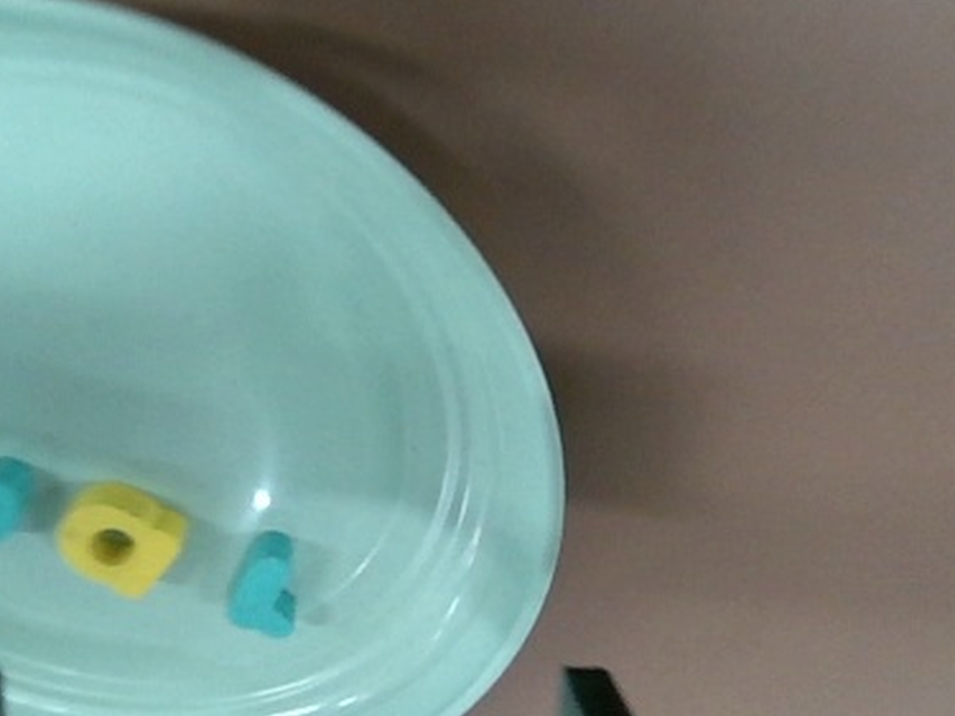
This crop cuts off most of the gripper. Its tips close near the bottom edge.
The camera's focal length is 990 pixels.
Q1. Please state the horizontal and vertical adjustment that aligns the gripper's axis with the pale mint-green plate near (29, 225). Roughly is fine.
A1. Approximately 5 centimetres to the left and 8 centimetres up.

